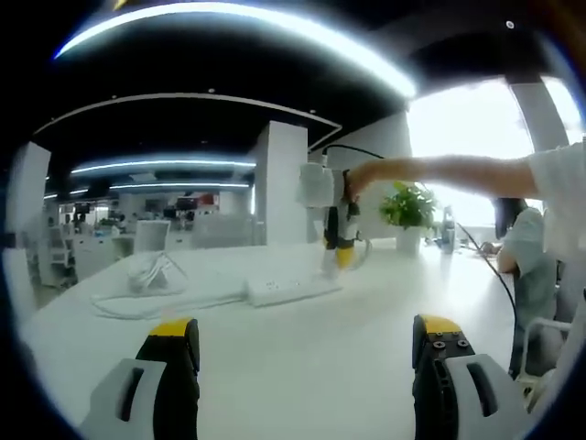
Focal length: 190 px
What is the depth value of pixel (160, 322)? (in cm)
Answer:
From the lens, pixel (160, 322) is about 20.4 centimeters away.
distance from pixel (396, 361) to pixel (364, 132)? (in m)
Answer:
Between pixel (396, 361) and pixel (364, 132), the distance is 3.242 meters.
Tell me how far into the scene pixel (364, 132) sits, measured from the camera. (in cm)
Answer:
The distance from the camera to pixel (364, 132) is 274.3 centimeters.
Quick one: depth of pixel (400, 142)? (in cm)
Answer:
Measured from the camera, pixel (400, 142) is 219.0 centimeters away.
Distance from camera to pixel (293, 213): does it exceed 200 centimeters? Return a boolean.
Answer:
True
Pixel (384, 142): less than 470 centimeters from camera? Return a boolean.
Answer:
True
